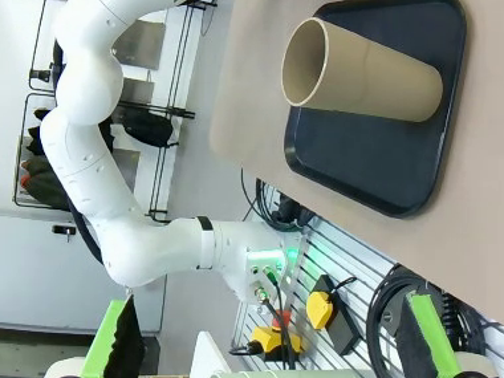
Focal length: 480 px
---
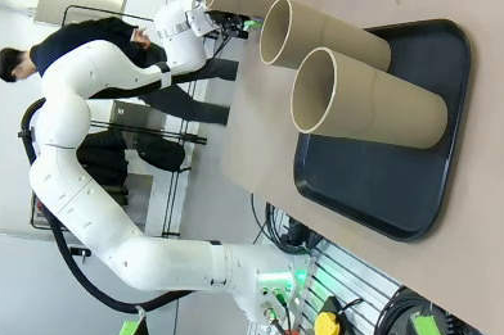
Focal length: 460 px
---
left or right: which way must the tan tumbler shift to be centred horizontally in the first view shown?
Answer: left
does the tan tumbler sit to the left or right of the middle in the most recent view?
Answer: right
